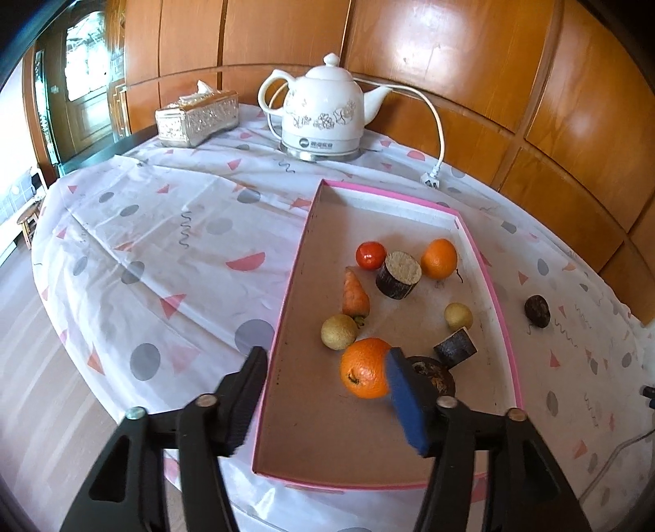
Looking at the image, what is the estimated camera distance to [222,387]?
7.9 cm

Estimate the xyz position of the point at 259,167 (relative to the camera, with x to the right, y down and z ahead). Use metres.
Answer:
(-0.100, -0.178, 0.343)

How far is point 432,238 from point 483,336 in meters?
0.134

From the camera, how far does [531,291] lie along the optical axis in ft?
0.896

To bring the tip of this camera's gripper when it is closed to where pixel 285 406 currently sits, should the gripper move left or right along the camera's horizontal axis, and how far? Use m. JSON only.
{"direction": "left", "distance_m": 0.026}

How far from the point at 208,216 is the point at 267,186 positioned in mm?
91

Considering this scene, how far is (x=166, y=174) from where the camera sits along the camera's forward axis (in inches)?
12.83

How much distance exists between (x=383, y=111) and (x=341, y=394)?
0.507m

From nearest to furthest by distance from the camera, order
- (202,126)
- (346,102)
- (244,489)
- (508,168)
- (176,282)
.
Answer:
(244,489)
(176,282)
(346,102)
(508,168)
(202,126)

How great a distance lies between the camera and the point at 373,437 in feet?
0.464

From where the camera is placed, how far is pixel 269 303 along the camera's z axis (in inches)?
7.86

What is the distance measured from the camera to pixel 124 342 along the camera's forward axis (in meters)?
0.155

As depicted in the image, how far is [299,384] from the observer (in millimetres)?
159

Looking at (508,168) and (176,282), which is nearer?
(176,282)

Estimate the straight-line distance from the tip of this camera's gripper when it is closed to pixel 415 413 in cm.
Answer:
6.7

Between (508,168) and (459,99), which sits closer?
(459,99)

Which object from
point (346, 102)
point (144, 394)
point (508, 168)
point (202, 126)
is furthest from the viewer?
point (202, 126)

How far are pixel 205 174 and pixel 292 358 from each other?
0.296 m

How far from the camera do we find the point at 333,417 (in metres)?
0.148

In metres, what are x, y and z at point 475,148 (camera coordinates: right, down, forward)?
(0.293, -0.266, 0.373)

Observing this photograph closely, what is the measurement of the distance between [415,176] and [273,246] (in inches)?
12.06

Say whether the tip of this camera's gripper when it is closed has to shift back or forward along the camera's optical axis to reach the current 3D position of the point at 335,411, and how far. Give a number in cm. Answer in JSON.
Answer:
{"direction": "forward", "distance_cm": 2.0}

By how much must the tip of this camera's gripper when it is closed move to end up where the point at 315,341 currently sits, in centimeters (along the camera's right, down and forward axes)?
(-0.7, 0.6, 5.1)

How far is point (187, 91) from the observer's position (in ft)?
1.778

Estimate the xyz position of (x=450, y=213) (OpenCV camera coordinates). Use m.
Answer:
(0.162, -0.093, 0.288)

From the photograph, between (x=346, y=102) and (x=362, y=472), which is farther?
(x=346, y=102)

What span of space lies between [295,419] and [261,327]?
2.87 inches
